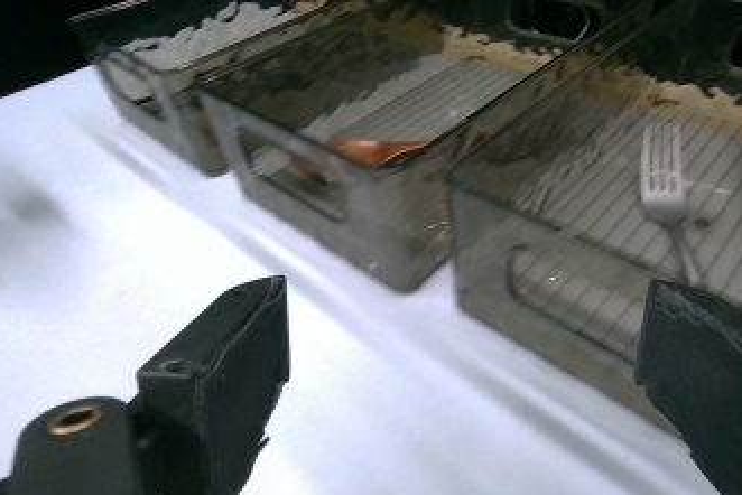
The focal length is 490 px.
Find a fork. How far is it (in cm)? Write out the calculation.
Pixel: (666, 191)
Endpoints: (644, 209), (686, 203)
Size in pixels = sqrt((686 - 644)**2 + (209 - 203)**2) = 42 px
True size ~ 2.3 cm
Depth = focal length * true size / size in pixels = 490 * 2.3 / 42 = 26.8 cm
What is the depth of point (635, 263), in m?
0.148
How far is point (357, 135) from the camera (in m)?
0.359
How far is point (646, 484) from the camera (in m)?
0.175
